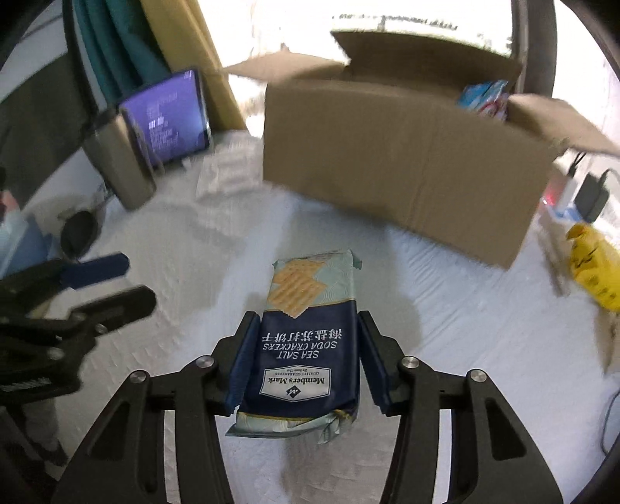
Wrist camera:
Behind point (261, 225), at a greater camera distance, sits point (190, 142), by 0.097 metres.
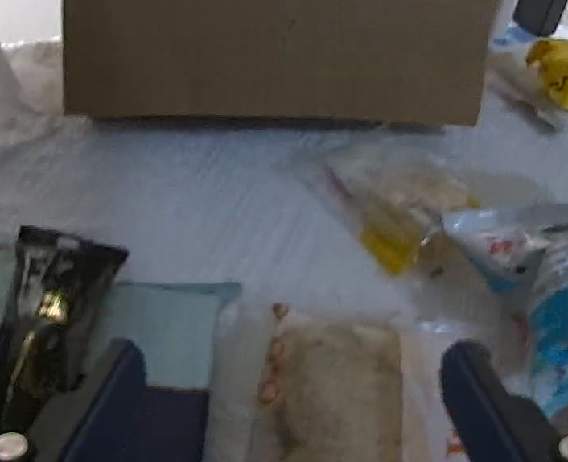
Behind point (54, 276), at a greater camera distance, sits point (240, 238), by 0.072 metres.
